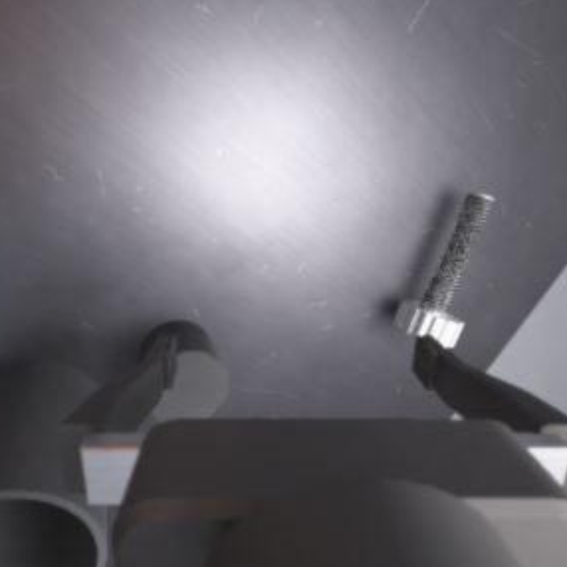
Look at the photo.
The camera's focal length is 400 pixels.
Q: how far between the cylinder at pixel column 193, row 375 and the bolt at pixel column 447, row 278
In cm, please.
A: 16.0 cm
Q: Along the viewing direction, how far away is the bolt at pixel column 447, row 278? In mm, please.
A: 251 mm
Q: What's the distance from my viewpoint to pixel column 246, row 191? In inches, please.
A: 8.1 in
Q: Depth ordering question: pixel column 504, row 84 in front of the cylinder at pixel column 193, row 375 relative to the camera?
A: nope
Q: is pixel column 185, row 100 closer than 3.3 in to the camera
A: nope
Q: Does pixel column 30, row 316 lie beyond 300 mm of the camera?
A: nope
